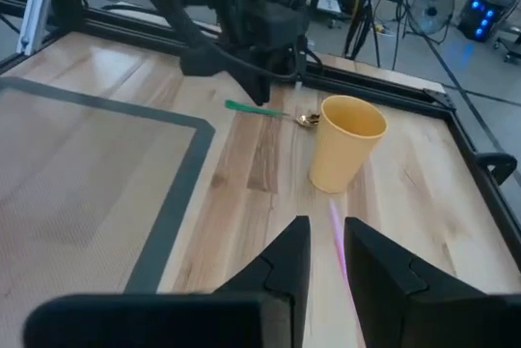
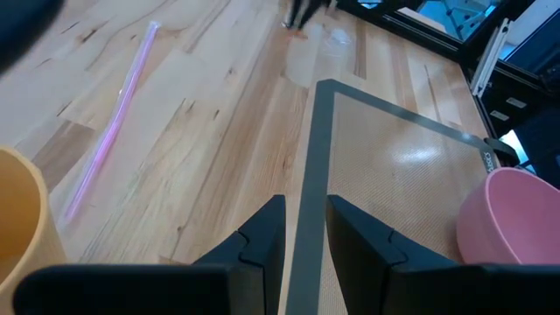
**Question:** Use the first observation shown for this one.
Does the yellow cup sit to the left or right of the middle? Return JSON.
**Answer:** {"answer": "right"}

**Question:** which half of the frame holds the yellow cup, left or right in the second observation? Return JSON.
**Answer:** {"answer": "left"}

